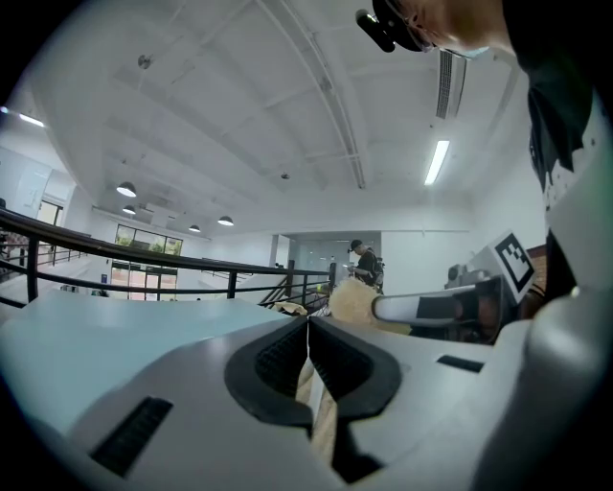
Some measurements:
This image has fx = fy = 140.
d(pixel (187, 228), the sponge at (348, 299))	25.1 feet
pixel (361, 138) distance to camera	7.3 feet
depth reading for pixel (426, 151)	7.0 feet
the sponge at (348, 299) camera distance	0.5 feet
deeper of pixel (266, 255) and pixel (242, 212)	pixel (242, 212)
closest between pixel (187, 228) and pixel (239, 152)	pixel (239, 152)
